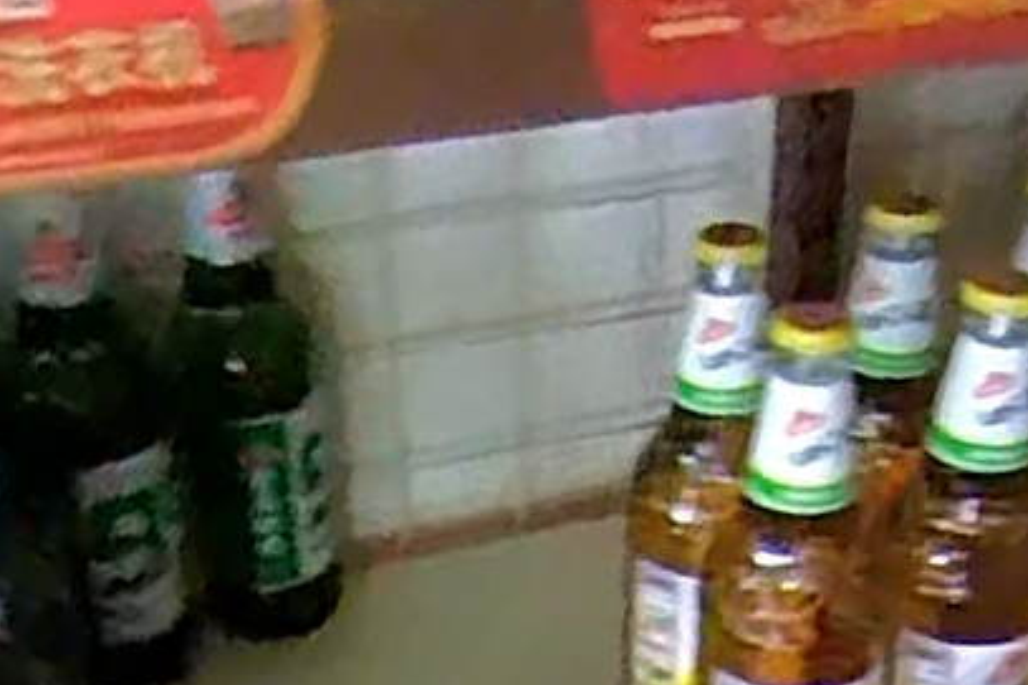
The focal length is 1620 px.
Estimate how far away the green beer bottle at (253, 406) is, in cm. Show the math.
Edge pixels: (226, 171), (277, 638)
Physical size ≈ 21.8 cm
Size in the image = √((277 - 226)² + (638 - 171)²) = 470 px
Distance from the camera = focal length · physical size / size in the image = 1620 · 21.8 / 470 = 75.1 cm
